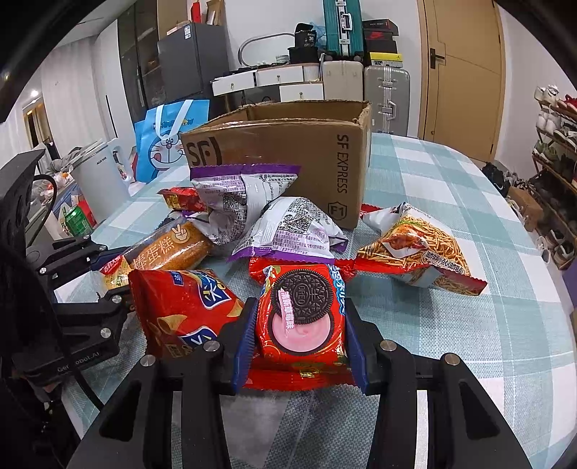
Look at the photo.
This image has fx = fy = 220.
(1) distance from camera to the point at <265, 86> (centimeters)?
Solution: 144.7 cm.
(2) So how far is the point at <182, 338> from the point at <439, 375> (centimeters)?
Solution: 11.2 cm.
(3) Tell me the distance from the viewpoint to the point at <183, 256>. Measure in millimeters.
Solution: 164 mm.
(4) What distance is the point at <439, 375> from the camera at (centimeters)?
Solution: 6.1 cm.
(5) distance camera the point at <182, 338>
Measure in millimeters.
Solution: 90 mm.
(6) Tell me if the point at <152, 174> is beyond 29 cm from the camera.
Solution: Yes.
